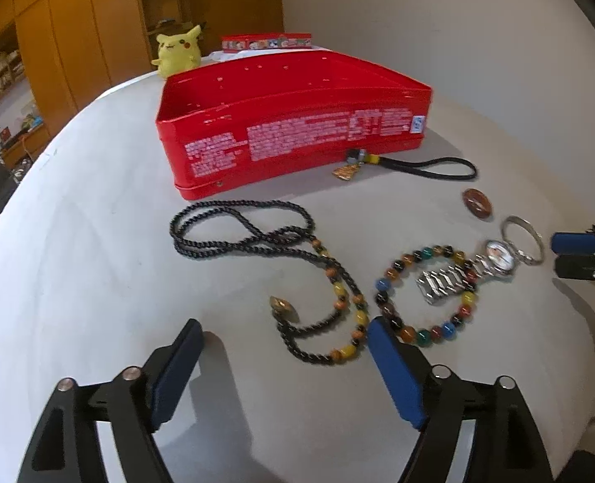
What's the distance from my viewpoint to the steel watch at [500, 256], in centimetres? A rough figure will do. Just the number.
14
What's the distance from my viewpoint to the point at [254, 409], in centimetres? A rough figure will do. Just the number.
9
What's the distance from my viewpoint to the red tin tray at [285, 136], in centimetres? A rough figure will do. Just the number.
18
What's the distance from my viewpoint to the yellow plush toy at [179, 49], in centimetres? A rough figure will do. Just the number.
48
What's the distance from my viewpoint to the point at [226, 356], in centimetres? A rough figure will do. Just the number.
11
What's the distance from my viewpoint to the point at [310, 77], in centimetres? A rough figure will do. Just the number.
35
